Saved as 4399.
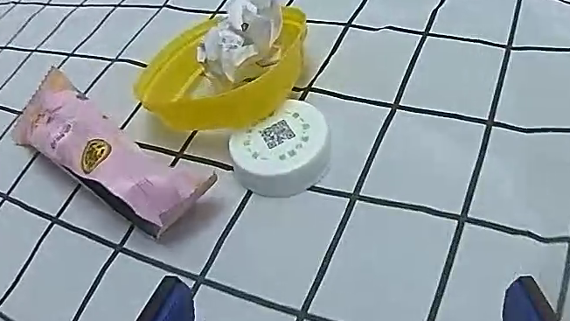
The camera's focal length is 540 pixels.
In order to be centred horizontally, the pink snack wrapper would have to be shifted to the right.
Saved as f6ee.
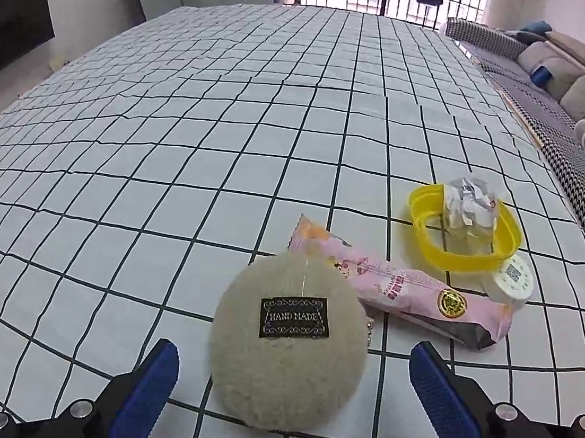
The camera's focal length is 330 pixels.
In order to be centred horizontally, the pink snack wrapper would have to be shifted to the left.
